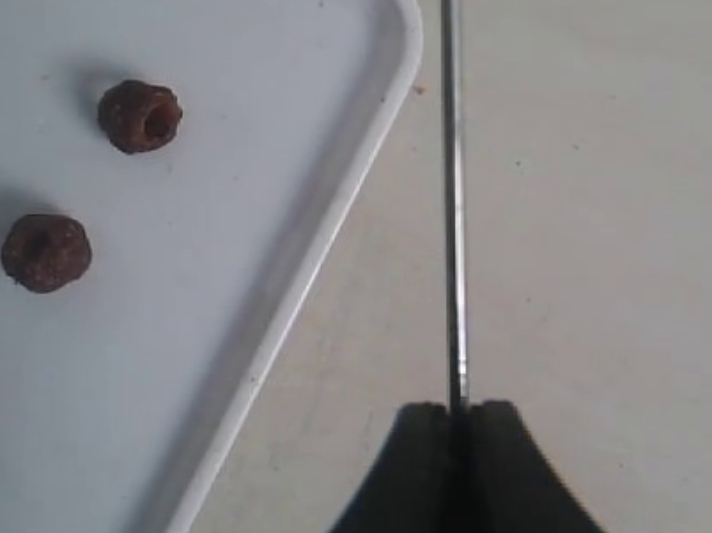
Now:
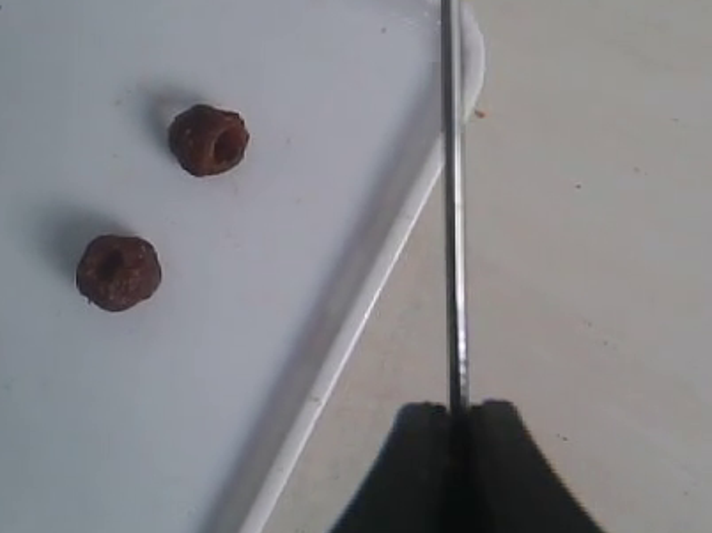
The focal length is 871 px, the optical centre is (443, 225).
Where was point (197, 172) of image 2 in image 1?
[127, 149]
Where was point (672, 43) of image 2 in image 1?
[609, 21]
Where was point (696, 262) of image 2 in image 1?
[633, 239]
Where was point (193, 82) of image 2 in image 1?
[123, 56]
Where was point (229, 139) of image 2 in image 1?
[160, 115]
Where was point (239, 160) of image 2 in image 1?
[172, 136]
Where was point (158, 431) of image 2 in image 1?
[90, 414]
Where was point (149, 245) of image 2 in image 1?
[78, 224]
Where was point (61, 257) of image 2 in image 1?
out of view
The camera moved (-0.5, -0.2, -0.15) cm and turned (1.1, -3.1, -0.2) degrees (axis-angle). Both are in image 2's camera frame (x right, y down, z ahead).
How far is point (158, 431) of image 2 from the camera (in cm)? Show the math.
In image 1: (90, 414)
Lens distortion: small
Without the rotation = (90, 414) rotated by (-1.1, 3.1, 0.2) degrees = (142, 426)
Shift in x = 142 - 158 = -16 px
Pixels from centre = 142 - 443 = -301 px
Depth = (focal length * move right - pixels from centre * move ahead) / shift = (871 * (-0.5) - (-301) * (-0.15)) / (-16) = (-435.5 - 45.15) / (-16) = -480.65 / (-16) = 30.0 cm
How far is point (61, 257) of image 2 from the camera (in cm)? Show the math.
In image 1: out of view, so can't triangulate
Depth by eye ~ 31.0 cm
